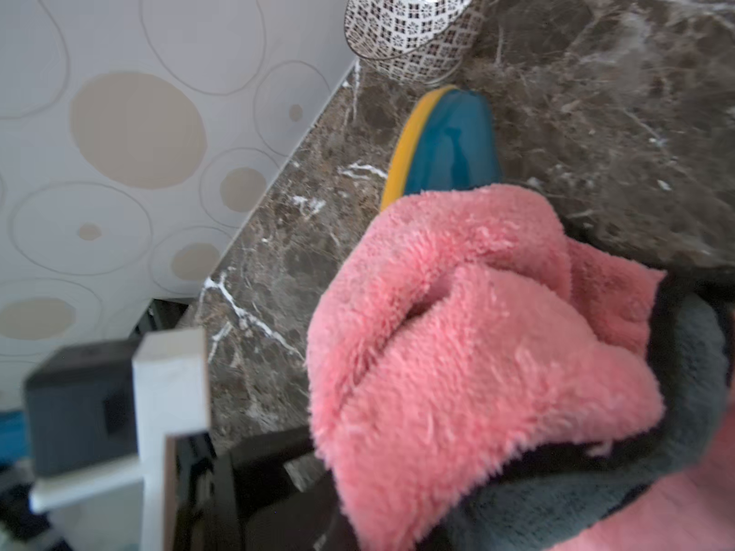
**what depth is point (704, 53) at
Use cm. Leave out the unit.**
17.0

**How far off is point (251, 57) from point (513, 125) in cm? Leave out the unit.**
27.0

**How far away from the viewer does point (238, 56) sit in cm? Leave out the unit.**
31.6

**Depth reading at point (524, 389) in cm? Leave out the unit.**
5.9

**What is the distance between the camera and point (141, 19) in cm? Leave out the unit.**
26.3

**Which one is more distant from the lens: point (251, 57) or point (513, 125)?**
point (251, 57)

